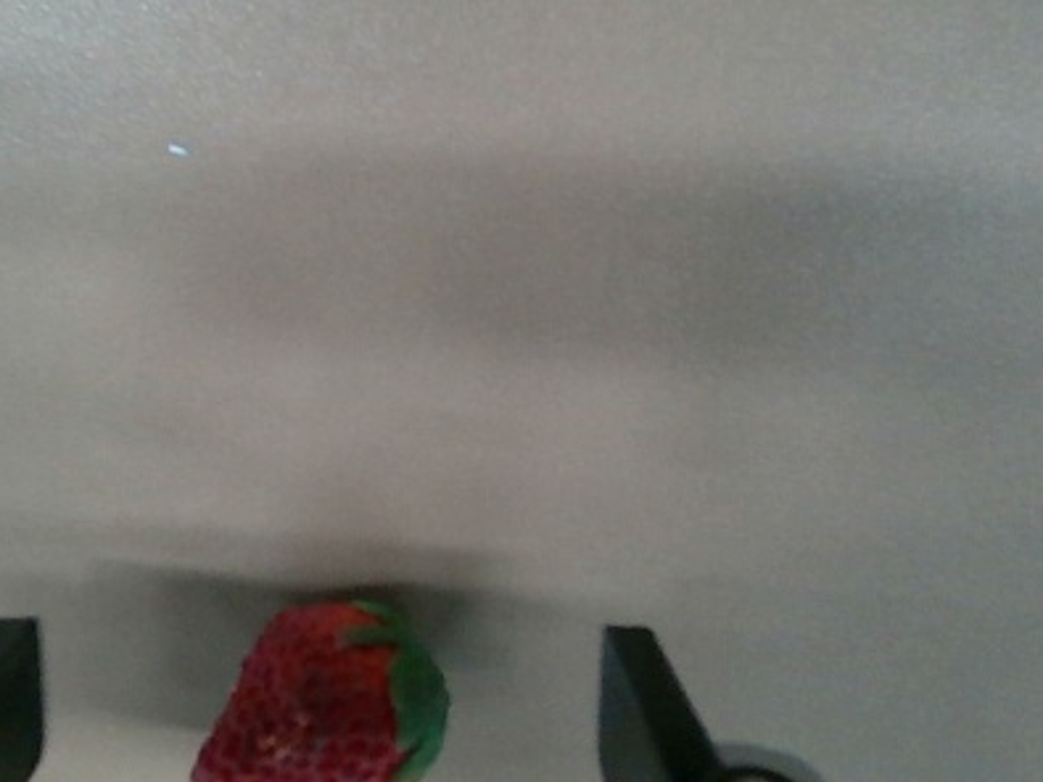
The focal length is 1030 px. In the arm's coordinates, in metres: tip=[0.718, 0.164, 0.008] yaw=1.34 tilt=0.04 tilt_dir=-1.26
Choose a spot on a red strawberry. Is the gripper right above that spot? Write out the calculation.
Red strawberry: pixel (334, 711)
Going straight down, the gripper lands at: (330, 651)
Error right in the picture ~ 0.002 m
Error up in the picture ~ -0.001 m
Picture right, in the arm's axes = (cos(yaw), sin(yaw)) = (cos(1.34), sin(1.34)) = (0.229, 0.973)
Picture up, in the arm's axes = (-sin(yaw), cos(yaw)) = (-0.973, 0.229)
Move = error right * picture right + error up * picture up = 0.002 * (0.229, 0.973) + (-0.001) * (-0.973, 0.229) = (0.001, 0.002) m
Target = tip + move = (0.718, 0.164) + (0.001, 0.002) = (0.719, 0.166) m
Distance to move = sqrt(0.001**2 + 0.002**2) = 0.002 m
Lined up (within 0.02 m)? 0.002 < 0.02, so yes
